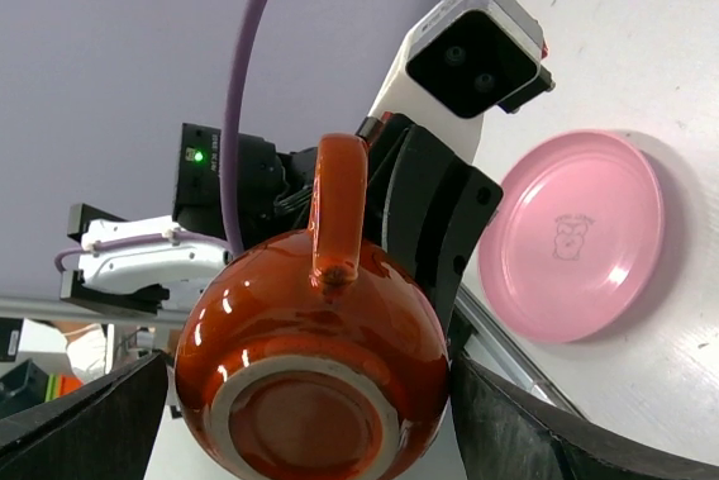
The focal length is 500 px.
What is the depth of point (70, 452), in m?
0.09
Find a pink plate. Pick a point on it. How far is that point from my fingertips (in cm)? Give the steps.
Where the fingertips would meet: at (305, 363), depth ≈ 14.9 cm
Pink plate: at (571, 243), depth ≈ 47.2 cm
Forward = object depth - fingertip depth = 47.2 - 14.9 = 32.3 cm
Right of the fingertips ≈ 24.2 cm
Down from the fingertips ≈ -7.4 cm
Total distance = √(forward² + right² + down²) = √(32.3² + 24.2² + (-7.4)²) = 41.0 cm
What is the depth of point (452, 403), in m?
0.14
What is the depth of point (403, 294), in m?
0.14
